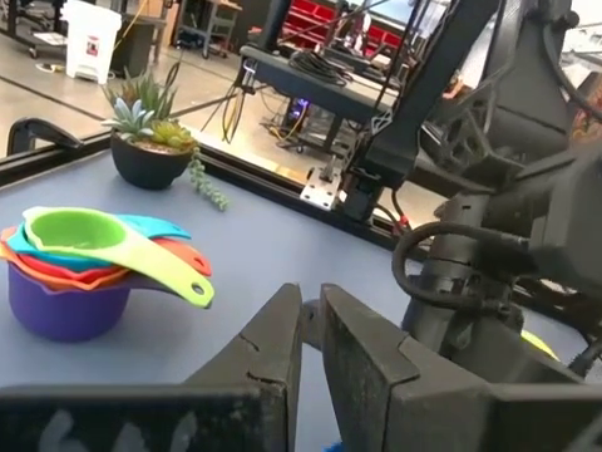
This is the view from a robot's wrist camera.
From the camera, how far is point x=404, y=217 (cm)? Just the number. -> 63.4
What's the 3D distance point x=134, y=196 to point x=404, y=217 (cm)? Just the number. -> 39.1
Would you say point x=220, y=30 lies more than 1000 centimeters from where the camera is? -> nope
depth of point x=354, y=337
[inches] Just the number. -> 2.9
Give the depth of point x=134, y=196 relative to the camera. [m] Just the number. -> 0.476
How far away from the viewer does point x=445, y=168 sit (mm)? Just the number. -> 281
